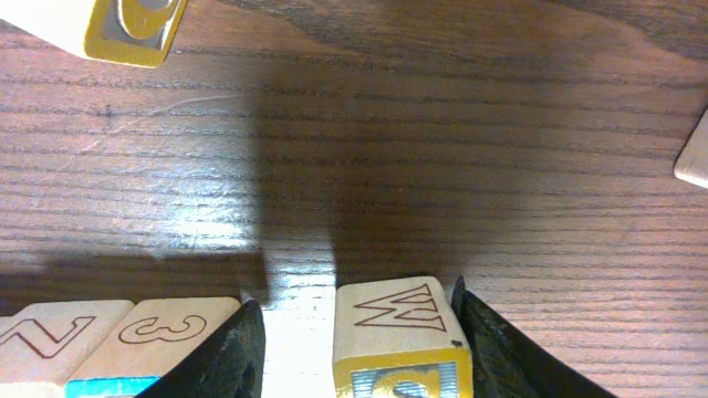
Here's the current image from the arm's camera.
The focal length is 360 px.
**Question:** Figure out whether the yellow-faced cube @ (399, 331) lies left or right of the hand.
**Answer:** right

